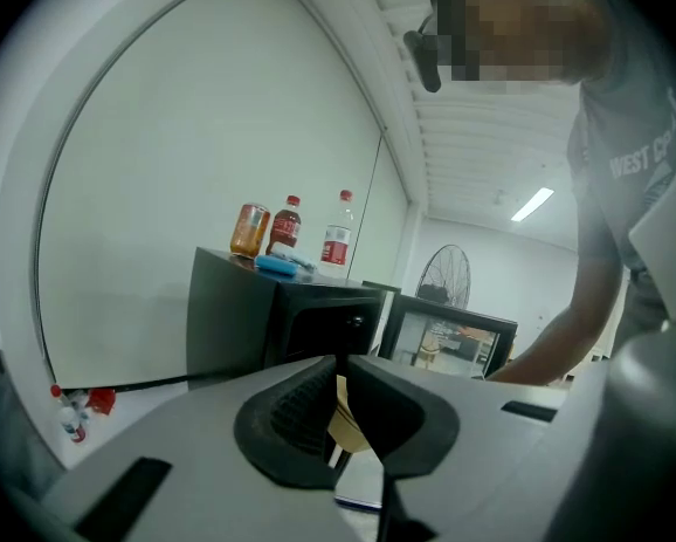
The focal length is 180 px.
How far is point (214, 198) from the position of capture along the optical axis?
1.883ft

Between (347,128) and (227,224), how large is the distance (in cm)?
111.9

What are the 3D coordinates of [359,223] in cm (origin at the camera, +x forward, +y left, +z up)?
(157.0, -19.6, 44.0)

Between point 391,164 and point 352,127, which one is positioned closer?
point 352,127

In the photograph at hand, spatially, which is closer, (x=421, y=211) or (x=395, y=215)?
(x=395, y=215)

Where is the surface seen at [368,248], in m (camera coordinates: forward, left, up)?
(1.870, -0.333, 0.240)

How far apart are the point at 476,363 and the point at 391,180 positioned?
2.192 m

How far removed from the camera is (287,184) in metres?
0.834

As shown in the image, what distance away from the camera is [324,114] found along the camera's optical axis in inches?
34.66

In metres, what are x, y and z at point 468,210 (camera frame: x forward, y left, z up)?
(2.966, -2.636, 1.237)

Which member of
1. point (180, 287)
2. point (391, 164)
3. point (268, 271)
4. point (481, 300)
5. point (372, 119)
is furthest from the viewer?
point (481, 300)

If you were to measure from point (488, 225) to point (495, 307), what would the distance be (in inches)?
65.35

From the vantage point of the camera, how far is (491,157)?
158.5 cm

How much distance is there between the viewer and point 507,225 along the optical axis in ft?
8.733

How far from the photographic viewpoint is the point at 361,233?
1.651m

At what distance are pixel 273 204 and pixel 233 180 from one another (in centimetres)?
22.2

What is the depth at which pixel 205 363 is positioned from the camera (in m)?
0.277

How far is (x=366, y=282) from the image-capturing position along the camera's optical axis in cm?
49.9

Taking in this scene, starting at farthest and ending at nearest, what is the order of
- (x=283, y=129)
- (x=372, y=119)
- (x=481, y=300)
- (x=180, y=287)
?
(x=481, y=300)
(x=372, y=119)
(x=283, y=129)
(x=180, y=287)

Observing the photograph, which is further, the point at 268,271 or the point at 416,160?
the point at 416,160

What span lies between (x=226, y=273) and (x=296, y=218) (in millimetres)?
196

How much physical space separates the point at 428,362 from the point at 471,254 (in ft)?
11.857

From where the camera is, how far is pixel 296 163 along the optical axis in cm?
84.1
